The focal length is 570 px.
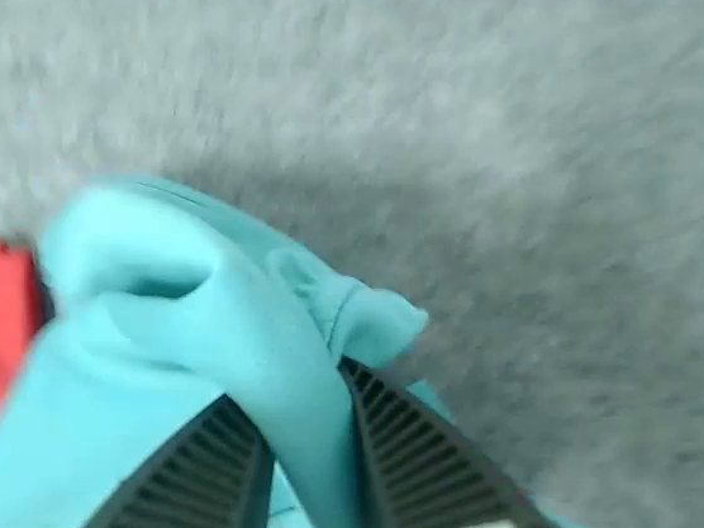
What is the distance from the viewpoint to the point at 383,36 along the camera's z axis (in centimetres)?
24.7

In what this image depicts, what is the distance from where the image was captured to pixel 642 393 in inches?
7.79

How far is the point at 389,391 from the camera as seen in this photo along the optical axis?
117 millimetres

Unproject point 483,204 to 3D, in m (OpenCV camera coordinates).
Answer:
(0.051, -0.023, 0.223)

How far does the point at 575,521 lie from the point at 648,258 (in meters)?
0.095

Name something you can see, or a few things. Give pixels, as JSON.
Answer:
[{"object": "teal shirt", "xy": [201, 337]}]

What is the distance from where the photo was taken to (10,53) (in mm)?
290

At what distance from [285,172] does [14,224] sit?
134mm

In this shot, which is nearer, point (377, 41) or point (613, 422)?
point (613, 422)

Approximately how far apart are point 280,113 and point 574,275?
0.454 ft

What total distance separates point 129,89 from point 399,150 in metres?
0.133

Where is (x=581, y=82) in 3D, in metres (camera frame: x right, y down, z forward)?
(0.090, -0.071, 0.225)

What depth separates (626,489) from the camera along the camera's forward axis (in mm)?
193

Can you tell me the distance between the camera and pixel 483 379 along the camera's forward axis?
0.687 ft

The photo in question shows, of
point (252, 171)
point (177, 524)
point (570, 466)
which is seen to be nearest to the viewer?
point (177, 524)

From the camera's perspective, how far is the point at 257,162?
0.811 feet

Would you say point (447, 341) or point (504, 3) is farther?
point (504, 3)

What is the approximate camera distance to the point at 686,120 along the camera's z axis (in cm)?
21.4
